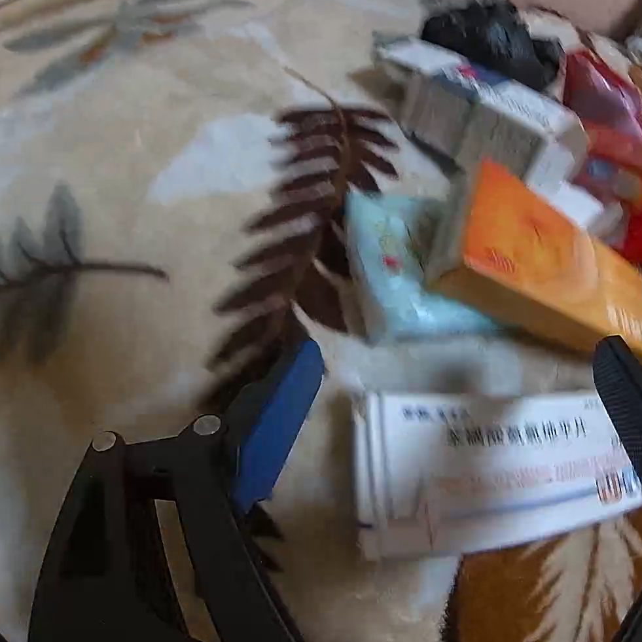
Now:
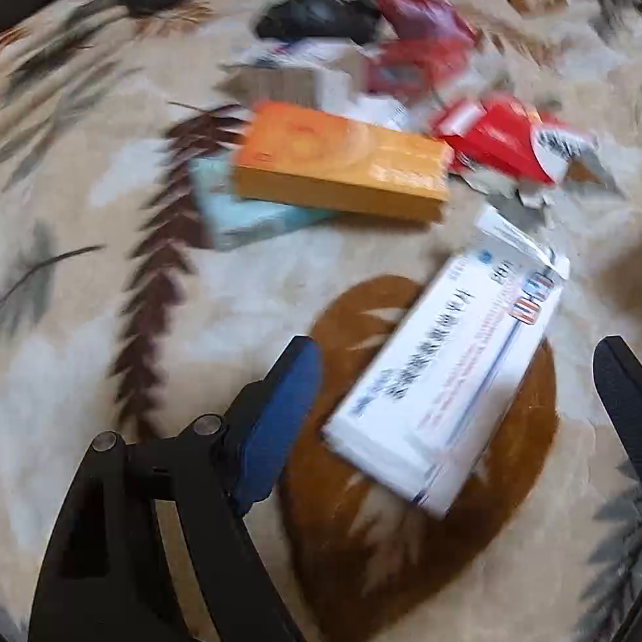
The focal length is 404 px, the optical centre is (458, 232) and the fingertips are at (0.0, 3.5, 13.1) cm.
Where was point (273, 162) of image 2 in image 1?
[515, 275]
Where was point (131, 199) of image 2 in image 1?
[224, 208]
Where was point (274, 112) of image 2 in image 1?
[499, 182]
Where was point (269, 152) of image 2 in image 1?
[506, 253]
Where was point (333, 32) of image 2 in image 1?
[516, 73]
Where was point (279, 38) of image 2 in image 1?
[454, 52]
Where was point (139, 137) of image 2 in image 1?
[244, 109]
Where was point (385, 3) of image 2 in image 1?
[575, 63]
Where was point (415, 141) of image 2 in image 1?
[622, 268]
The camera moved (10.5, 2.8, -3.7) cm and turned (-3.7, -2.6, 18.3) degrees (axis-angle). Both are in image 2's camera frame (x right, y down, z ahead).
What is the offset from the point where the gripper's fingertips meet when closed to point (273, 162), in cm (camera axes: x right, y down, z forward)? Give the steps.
Match in image 1: (515, 275)
Lens distortion: significant, but it mostly cancels in the depth
With the camera's turn undone = (515, 275) rotated by (3.7, 2.6, -18.3) degrees = (540, 226)
Shift in x = 540 - 273 = 267 px
Pixels from centre = 540 - 458 = 82 px
Depth = (focal length × move right - pixels from centre × move ahead) / shift = (404 × 10.5 - 82 × (-3.7)) / 267 = (4242 - (-303.4)) / 267 = 4545.4 / 267 = 17.0 cm
Right of the camera ≈ -8.5 cm
Down from the camera ≈ -3.2 cm
From the fingertips = (right, down, depth) - fingertips = (-8.5, -3.2, 17.0) - (0.0, 3.5, 13.1) = (-8.5, -6.7, 3.9) cm
Would closing now pinch that exact spot? no
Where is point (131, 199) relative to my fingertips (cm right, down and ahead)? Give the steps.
Match in image 1: (224, 208)
Lens distortion: too large to triangulate
Depth by eye ≈ 17.2 cm
Right of the camera ≈ -18.5 cm
Down from the camera ≈ -1.9 cm
From the fingertips = (right, down, depth) - fingertips = (-18.5, -1.9, 17.2) - (0.0, 3.5, 13.1) = (-18.5, -5.4, 4.1) cm
Would closing now pinch that exact spot? no
